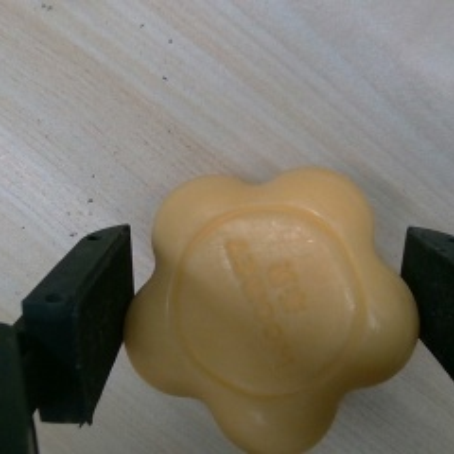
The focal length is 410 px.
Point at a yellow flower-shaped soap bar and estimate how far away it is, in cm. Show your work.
Location: (271, 326)
Endpoints: (163, 388), (368, 209)
Size in the image = sqrt((368 - 163)^2 + (388 - 209)^2) = 272 px
Physical size ≈ 5.3 cm
Distance from the camera = focal length * physical size / size in the image = 410 * 5.3 / 272 = 8.0 cm
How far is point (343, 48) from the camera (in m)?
0.115
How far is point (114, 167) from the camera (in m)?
0.123
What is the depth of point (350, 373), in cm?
7.5
